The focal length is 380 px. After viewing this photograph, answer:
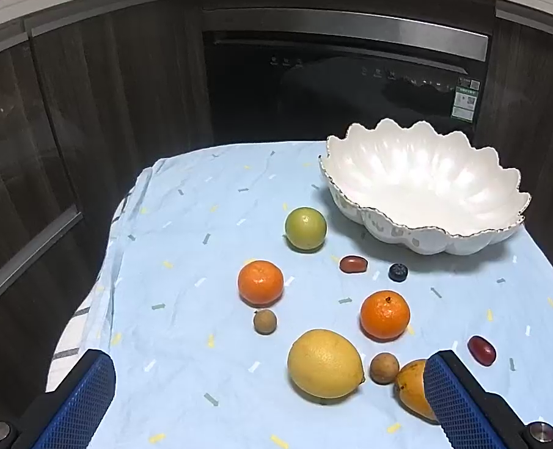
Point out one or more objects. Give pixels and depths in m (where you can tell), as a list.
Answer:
- blueberry (398,271): 0.396 m
- mango (415,390)
- white scalloped bowl (427,189): 0.529 m
- yellow lemon (324,364): 0.269 m
- built-in dishwasher (344,88): 0.716 m

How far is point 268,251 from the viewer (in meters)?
0.439

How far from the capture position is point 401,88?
666mm

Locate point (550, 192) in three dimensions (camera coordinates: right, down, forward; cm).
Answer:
(57.3, -7.5, 63.3)

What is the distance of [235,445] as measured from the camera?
25.7 cm

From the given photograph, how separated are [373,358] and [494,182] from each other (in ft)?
1.133

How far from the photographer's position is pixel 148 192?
1.746 feet

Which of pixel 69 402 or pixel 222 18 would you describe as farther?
pixel 222 18

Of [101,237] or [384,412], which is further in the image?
[101,237]

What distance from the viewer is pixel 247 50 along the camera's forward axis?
0.744 m

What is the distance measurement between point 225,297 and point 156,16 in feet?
2.026

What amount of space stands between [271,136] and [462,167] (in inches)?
18.09

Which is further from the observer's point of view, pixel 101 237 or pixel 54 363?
pixel 101 237

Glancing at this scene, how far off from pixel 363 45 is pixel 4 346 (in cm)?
84.9

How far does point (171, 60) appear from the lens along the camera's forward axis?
759 mm

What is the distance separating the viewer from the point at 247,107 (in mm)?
834

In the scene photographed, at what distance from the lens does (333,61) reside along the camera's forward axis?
0.690 m

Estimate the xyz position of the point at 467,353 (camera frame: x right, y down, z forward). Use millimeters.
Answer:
(186, 122, 314)
